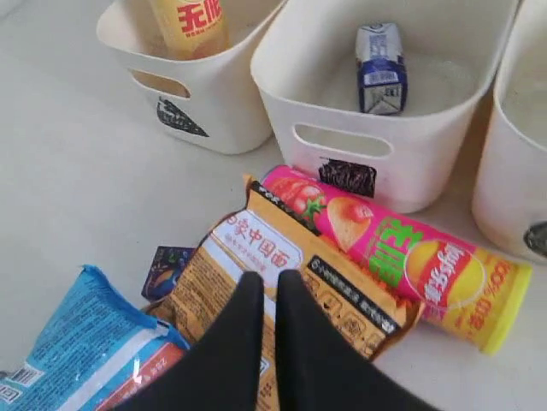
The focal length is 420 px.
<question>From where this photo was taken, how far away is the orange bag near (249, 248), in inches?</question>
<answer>12.8 in</answer>
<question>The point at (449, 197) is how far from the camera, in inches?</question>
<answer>15.8 in</answer>
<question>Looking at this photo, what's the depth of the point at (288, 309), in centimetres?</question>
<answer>9.3 cm</answer>
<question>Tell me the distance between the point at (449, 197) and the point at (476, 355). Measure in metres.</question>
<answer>0.144 m</answer>
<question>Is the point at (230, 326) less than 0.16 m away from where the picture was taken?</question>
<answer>yep</answer>
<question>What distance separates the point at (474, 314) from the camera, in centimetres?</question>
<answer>27.6 cm</answer>
